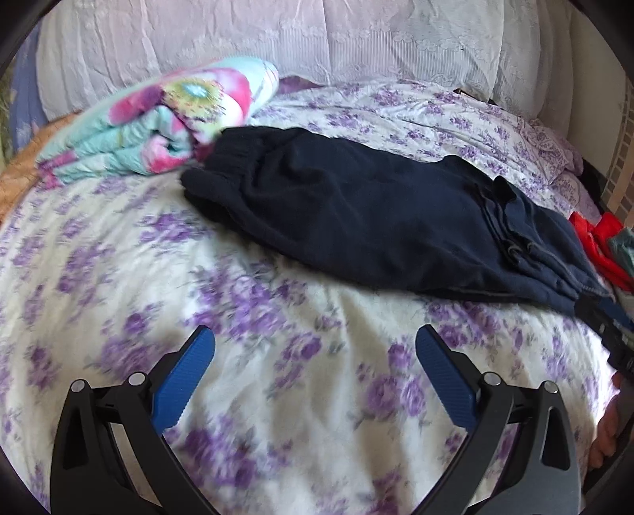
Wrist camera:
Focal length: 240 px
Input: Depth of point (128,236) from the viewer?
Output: About 0.157 meters.
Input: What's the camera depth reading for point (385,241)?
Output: Approximately 0.170 meters.
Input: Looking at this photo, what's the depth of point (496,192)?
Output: I'd estimate 0.244 meters.
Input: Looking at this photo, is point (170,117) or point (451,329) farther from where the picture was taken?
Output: That's point (170,117).
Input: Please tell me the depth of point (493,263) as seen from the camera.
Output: It's roughly 0.162 meters from the lens.
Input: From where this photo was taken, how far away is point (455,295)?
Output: Close to 0.158 meters.
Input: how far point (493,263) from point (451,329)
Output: It's about 0.072 meters.
